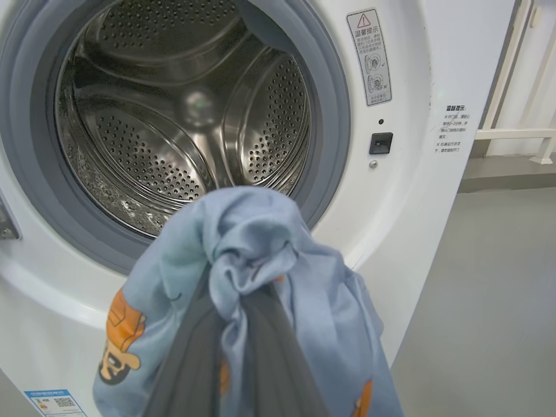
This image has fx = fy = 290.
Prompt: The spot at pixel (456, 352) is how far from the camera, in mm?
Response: Approx. 617 millimeters.

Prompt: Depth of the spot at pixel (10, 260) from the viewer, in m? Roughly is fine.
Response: Approx. 0.28 meters.

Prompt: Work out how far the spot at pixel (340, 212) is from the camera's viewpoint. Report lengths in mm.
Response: Approx. 349 millimeters.

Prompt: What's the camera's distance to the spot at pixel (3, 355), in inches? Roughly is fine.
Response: Approx. 12 inches.

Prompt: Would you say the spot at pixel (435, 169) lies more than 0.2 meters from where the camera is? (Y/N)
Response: Y.

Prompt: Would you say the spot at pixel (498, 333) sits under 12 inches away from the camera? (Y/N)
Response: N.

